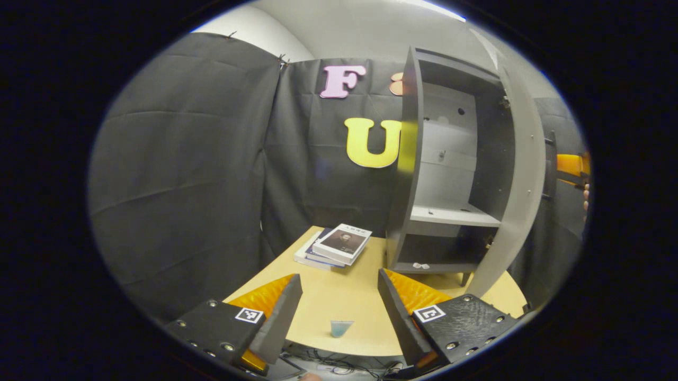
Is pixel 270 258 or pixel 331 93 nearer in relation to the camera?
pixel 331 93

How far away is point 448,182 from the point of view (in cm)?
66.9

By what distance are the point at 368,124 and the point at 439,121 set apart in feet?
1.371

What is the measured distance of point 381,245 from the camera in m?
0.857

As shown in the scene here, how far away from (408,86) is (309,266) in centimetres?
91.5

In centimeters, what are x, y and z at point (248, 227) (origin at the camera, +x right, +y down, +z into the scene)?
(-54.3, 23.7, 91.0)

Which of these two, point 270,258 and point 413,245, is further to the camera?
point 270,258

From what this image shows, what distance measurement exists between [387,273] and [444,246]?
2.137ft

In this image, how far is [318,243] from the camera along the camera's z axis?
64.6 centimetres

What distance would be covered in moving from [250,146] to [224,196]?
1.178 feet

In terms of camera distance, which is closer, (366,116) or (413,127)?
(413,127)

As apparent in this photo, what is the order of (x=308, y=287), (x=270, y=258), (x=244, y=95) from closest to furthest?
1. (x=308, y=287)
2. (x=244, y=95)
3. (x=270, y=258)

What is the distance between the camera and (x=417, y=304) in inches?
3.30

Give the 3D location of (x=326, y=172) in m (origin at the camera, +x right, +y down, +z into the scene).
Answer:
(-0.069, -0.133, 0.972)

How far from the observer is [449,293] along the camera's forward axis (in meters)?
0.447

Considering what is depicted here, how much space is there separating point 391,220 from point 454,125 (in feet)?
1.964

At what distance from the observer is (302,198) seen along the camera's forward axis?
1010 mm

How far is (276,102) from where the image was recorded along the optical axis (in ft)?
3.024

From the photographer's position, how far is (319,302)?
1.491 ft

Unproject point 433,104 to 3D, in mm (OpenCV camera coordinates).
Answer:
(454, -478, 606)

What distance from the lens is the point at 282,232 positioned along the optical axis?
3.428 feet

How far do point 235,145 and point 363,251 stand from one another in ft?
3.096

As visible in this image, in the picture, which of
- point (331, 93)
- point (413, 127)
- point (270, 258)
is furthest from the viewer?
point (270, 258)
